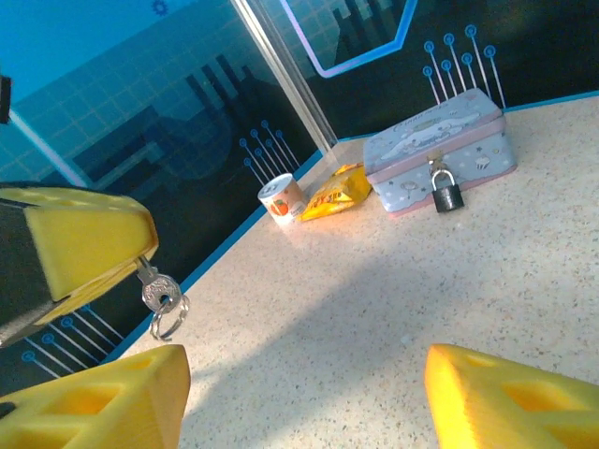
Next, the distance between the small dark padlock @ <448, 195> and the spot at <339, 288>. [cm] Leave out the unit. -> 17.4
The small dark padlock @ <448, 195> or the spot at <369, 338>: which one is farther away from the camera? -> small dark padlock @ <448, 195>
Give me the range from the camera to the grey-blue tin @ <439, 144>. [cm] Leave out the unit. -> 43.8
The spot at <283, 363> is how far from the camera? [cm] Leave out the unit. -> 40.3
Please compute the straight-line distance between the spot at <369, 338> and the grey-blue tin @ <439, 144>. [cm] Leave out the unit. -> 24.3
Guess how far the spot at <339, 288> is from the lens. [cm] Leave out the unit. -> 45.1
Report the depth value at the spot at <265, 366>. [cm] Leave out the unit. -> 41.4
